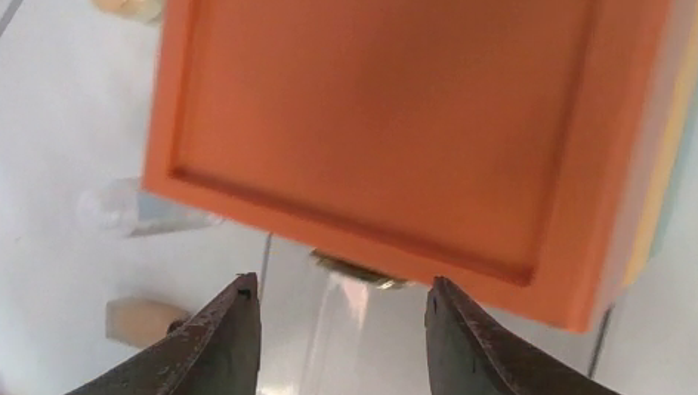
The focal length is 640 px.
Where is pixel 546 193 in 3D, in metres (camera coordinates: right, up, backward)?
(0.050, 0.001, -0.162)

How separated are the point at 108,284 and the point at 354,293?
0.260m

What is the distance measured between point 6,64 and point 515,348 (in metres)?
0.682

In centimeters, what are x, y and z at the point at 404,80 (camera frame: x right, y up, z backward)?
(1.6, 3.3, -18.3)

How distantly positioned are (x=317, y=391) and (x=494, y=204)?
0.333 meters

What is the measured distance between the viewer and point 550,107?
16.1cm

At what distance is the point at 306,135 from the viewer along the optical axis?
7.89 inches

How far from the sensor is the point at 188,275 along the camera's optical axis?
527 mm

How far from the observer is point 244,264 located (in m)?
0.496

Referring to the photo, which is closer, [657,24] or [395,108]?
[657,24]

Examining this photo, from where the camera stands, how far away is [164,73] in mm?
227

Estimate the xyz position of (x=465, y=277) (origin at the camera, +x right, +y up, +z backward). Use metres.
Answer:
(0.031, -0.022, -0.172)

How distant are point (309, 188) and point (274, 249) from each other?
28.6 cm

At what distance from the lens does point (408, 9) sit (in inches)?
7.15

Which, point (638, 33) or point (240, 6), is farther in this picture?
point (240, 6)

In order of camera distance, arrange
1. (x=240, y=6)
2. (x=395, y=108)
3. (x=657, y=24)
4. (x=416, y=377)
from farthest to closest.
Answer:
(x=416, y=377) → (x=240, y=6) → (x=395, y=108) → (x=657, y=24)

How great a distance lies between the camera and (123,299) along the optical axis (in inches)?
22.39

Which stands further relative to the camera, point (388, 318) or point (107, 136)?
point (107, 136)

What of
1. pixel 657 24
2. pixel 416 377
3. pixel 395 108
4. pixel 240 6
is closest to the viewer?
pixel 657 24

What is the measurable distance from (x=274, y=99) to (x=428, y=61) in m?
0.054

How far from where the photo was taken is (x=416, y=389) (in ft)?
1.390

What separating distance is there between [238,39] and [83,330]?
1.566ft

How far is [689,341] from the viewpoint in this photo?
34.0cm
